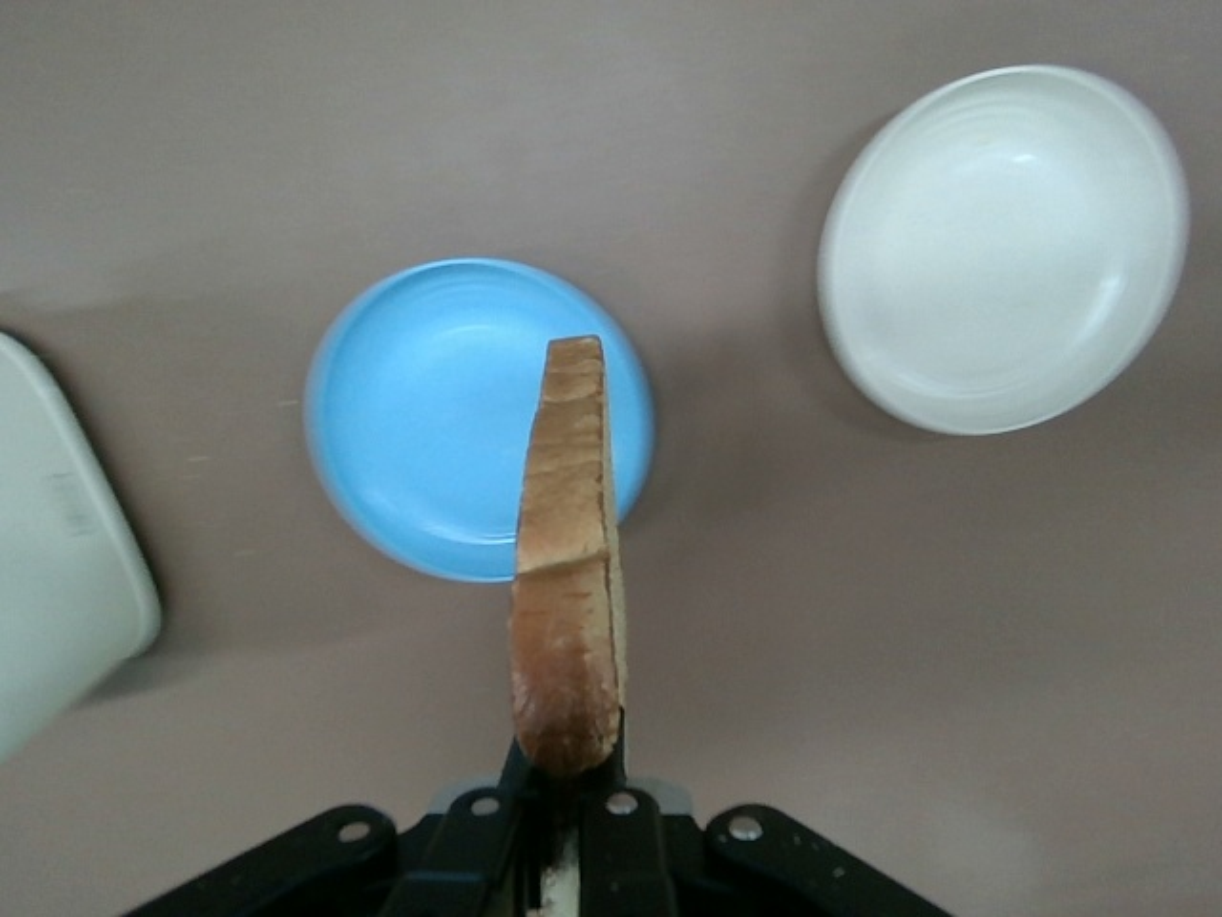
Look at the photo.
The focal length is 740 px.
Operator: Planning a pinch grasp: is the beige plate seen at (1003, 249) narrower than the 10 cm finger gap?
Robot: no
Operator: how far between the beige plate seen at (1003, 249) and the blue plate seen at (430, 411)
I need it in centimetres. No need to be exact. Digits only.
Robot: 36
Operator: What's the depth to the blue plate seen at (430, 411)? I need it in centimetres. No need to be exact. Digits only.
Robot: 46
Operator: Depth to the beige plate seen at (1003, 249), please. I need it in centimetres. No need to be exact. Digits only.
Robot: 43
